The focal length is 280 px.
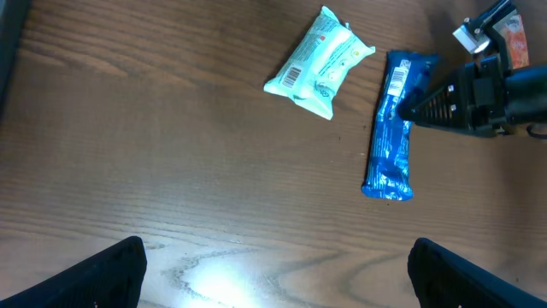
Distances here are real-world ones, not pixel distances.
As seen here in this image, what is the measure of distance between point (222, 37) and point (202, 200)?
0.192 metres

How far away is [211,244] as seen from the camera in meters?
0.320

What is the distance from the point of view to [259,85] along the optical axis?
1.093ft

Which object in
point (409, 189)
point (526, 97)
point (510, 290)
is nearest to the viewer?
point (510, 290)

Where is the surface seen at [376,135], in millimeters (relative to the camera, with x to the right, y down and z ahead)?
(127, -24, 350)

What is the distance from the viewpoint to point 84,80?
29.4 cm

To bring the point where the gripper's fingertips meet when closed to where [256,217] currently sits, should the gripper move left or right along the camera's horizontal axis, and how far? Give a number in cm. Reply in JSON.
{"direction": "left", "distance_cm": 2.2}

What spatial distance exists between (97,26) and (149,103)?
0.096 meters

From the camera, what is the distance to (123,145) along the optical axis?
30.1 centimetres

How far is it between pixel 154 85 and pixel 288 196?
0.201 m

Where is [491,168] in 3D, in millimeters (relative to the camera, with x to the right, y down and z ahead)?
(318, 19, 405)

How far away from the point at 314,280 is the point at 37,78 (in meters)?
0.383

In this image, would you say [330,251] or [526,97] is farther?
[330,251]

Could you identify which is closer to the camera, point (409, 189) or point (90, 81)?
point (90, 81)

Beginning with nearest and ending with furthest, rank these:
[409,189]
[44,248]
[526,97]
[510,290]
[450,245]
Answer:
[510,290], [526,97], [44,248], [409,189], [450,245]

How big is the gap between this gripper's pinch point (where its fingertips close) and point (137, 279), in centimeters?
5.0

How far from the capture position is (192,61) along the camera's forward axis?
0.317 meters

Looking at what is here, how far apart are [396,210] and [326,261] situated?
0.116 m

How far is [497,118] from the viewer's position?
0.257 meters

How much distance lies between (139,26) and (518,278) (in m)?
0.620

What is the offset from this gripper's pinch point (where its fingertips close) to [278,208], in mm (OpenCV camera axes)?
(4, 31, 242)

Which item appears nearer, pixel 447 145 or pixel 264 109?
pixel 264 109

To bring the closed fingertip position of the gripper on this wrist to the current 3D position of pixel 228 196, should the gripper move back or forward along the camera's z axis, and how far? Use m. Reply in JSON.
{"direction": "forward", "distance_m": 0.229}

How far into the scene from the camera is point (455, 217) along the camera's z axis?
0.391 meters

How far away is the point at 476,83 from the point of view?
26.9cm

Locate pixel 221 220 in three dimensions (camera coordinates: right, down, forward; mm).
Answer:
(-63, 76, 323)

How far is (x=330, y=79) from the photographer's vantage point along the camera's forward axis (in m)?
0.326
